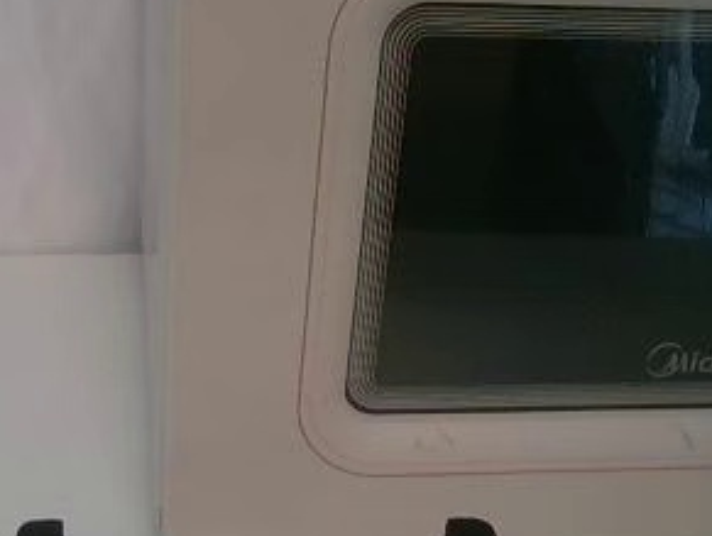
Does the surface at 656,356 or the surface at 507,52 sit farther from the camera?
The surface at 656,356.
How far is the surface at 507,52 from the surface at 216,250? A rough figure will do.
9 cm.
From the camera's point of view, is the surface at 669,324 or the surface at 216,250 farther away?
The surface at 669,324.
